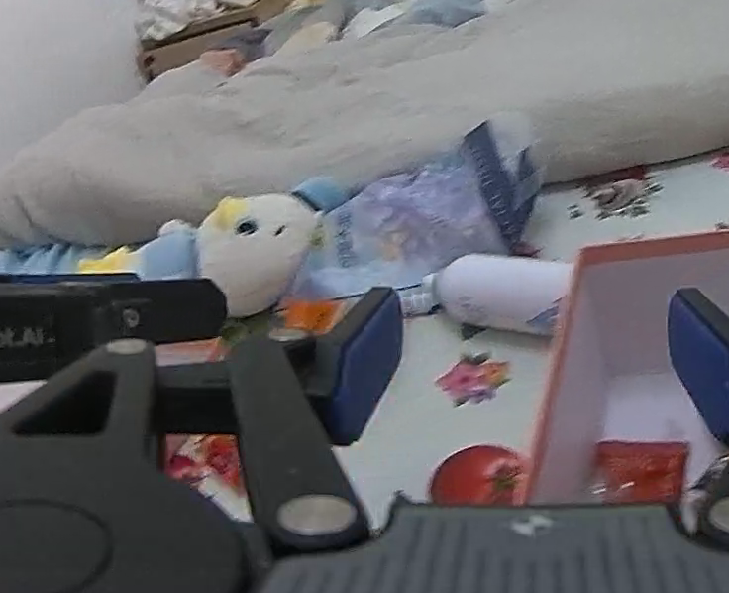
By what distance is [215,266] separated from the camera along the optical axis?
2.245ft

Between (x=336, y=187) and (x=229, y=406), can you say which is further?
(x=336, y=187)

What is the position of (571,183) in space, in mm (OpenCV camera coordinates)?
(214, -116, 738)

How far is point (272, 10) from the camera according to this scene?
192.3 centimetres

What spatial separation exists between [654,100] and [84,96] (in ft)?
5.191

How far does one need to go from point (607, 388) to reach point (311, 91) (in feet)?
2.039

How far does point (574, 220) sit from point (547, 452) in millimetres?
377

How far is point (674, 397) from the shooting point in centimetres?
47.2

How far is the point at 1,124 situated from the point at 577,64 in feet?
4.456

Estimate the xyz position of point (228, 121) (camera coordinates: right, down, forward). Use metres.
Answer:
(-0.183, -0.220, 0.936)

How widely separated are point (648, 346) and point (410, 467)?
0.614 ft

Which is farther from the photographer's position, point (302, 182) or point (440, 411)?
point (302, 182)

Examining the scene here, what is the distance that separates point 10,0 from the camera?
1552 mm

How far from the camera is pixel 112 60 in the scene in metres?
1.924

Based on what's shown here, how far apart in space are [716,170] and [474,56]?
0.365 meters

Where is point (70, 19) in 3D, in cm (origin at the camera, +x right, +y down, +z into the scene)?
(-81.5, -67.3, 175.6)

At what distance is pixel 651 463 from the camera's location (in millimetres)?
425

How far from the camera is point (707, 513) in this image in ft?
0.192

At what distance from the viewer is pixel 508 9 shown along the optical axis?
3.292 feet

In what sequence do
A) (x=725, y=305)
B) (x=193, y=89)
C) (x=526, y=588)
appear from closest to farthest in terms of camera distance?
(x=526, y=588) < (x=725, y=305) < (x=193, y=89)

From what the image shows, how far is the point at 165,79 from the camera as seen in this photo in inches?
47.74

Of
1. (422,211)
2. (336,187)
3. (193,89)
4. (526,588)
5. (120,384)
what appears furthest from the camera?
(193,89)
